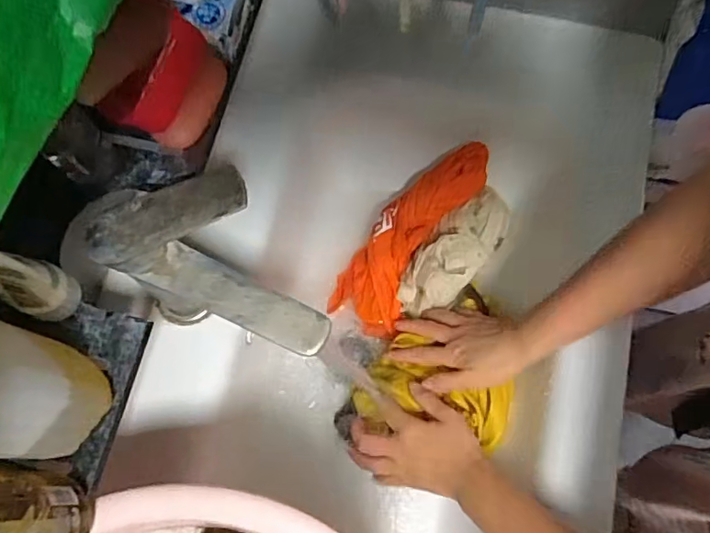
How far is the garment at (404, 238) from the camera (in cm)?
64.4
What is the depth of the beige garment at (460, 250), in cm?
64.1
